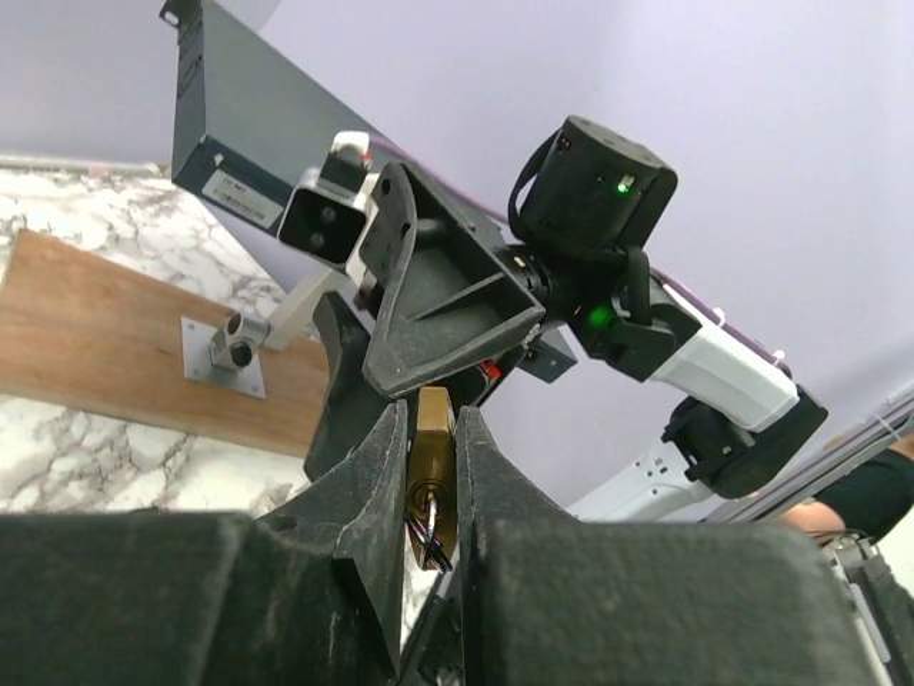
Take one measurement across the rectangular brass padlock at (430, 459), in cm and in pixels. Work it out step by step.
Physical span: about 4.7 cm
Opposite edges: (430, 386), (430, 569)
Apparent span = 569 - 386 = 183 px
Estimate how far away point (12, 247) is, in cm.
57.0
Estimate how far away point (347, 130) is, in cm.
56.1
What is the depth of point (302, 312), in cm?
64.4
